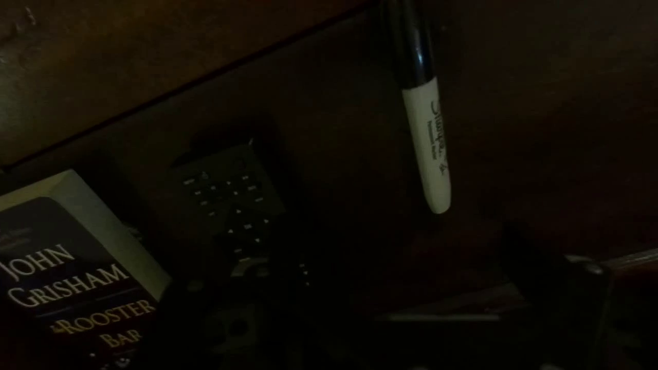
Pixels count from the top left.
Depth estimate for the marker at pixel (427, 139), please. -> 198 mm
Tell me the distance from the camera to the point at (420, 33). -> 171 mm
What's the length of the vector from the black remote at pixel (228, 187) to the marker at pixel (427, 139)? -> 111 mm
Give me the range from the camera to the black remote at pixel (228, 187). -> 209 mm
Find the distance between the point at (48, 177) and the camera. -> 248 mm
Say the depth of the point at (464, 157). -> 225 mm
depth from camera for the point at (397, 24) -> 170 mm
